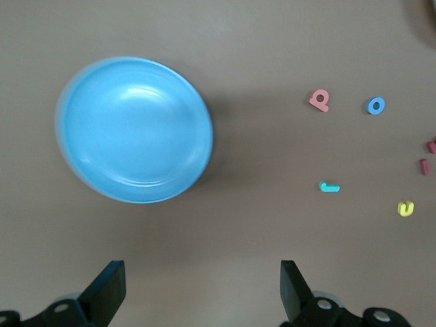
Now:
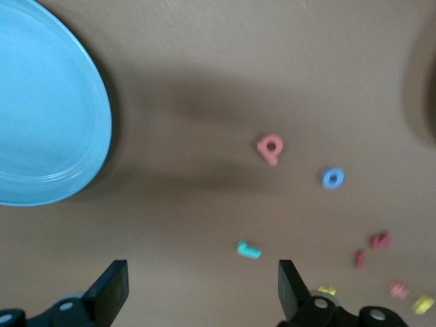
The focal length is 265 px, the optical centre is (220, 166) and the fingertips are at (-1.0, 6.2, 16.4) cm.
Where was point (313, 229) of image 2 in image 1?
[374, 153]
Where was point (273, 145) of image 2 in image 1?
[321, 97]
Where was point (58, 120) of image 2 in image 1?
[176, 134]
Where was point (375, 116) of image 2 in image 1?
[392, 45]
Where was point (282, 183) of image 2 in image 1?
[337, 123]
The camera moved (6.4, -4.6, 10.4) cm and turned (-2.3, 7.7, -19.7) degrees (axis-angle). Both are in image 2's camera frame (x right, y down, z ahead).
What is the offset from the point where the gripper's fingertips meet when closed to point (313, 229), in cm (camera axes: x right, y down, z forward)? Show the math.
Match in image 1: (374, 153)
Lens distortion: small
Corrected for the turn = (374, 153) rotated by (2.3, -7.7, 19.7) degrees = (328, 187)
Parallax in y = 187 - 229 = -42 px
Pixels from centre = 187 - 166 = 21 px
Depth = (focal length × move down - pixels from centre × move ahead) / parallax = (265 × (-4.6) - 21 × 10.4) / (-42) = (-1219 - 218.4) / (-42) = -1437.4 / (-42) = 34.2 cm
Right of the camera ≈ 12.1 cm
Down from the camera ≈ 8.3 cm
Offset = (right, down, depth) - fingertips = (12.1, 8.3, 34.2) - (-1.0, 6.2, 16.4) = (13.1, 2.1, 17.8) cm
If I closed now, would that point be between the fingertips? no
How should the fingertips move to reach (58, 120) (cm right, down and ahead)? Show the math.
Match in image 1: (176, 134)
Lens distortion: small
Corrected for the turn = (176, 134) rotated by (2.3, -7.7, 19.7) degrees = (155, 103)
Parallax in x = 155 - 58 = 97 px
Pixels from centre = 155 - 220 = -65 px
Depth = (focal length × move right - pixels from centre × move ahead) / parallax = (265 × 6.4 - (-65) × 10.4) / 97 = (1696 - (-676)) / 97 = 2372 / 97 = 24.5 cm
Right of the camera = (x - centre x) × depth / focal length = (58 - 220) × 24.5 / 265 = -15.0 cm
Down from the camera = (y - centre y) × depth / focal length = (120 - 166) × 24.5 / 265 = -4.3 cm
Offset = (right, down, depth) - fingertips = (-15.0, -4.3, 24.5) - (-1.0, 6.2, 16.4) = (-14.0, -10.5, 8.1) cm
If I closed now, would that point be between the fingertips? no
